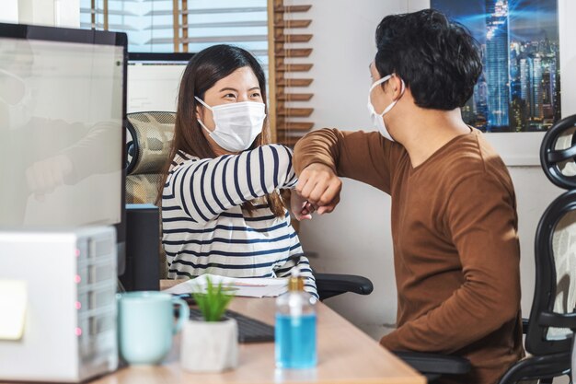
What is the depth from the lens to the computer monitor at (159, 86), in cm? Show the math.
Edge pixels: (128, 54), (193, 54)
True size across the view ≈ 20.0 cm
Size in the image = 193 − 128 = 65 px
Focal length ≈ 1410 px
Distance = focal length × true size ÷ size in the image = 1410 × 20.0 ÷ 65 = 433.8 cm
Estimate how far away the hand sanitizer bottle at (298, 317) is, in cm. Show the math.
Edge pixels: (296, 266), (295, 370)
True size across the view ≈ 14.1 cm
Size in the image = √((296 − 295)² + (370 − 266)²) = 104 px
Distance = focal length × true size ÷ size in the image = 1410 × 14.1 ÷ 104 = 191.2 cm
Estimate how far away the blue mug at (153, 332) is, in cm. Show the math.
Edge pixels: (153, 291), (153, 364)
True size across the view ≈ 10.1 cm
Size in the image = 364 − 291 = 73 px
Distance = focal length × true size ÷ size in the image = 1410 × 10.1 ÷ 73 = 195.1 cm
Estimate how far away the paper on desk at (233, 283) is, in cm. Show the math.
Edge pixels: (174, 285), (287, 290)
True size across the view ≈ 21.3 cm
Size in the image = √((287 − 174)² + (290 − 285)²) = 113 px
Distance = focal length × true size ÷ size in the image = 1410 × 21.3 ÷ 113 = 265.8 cm
